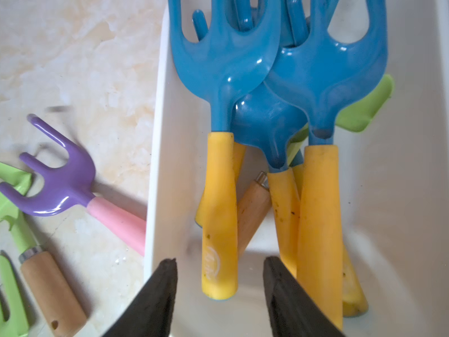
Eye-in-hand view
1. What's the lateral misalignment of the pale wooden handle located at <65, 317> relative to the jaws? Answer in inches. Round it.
5 to the left
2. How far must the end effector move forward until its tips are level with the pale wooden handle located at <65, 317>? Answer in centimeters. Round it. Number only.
3
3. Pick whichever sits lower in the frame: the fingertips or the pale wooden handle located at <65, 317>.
the pale wooden handle located at <65, 317>
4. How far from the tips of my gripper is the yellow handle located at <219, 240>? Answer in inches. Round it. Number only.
1
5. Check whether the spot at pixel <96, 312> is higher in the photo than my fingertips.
no
